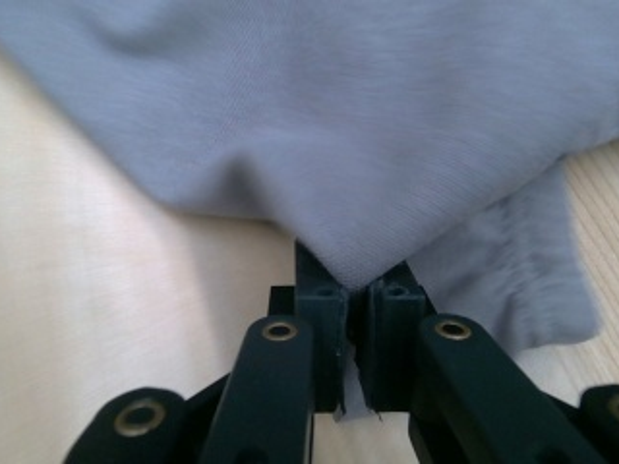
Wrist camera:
the point at column 310, row 298/the point at column 2, row 318 closer to camera ... point at column 310, row 298
camera-to-point at column 132, row 68 distance (cm) ... 11.8
direct distance the point at column 47, row 290–the point at column 2, row 318 (cm) ... 1.2
3D dist the point at column 310, row 298 to the point at column 204, row 368 (cm) ... 4.8
camera depth of the point at column 47, row 290 (cm) ... 11.0
camera range to the point at column 204, row 368 (cm) ... 10.9
the point at column 132, row 68 distance from the point at column 254, row 261 (cm) ... 6.7
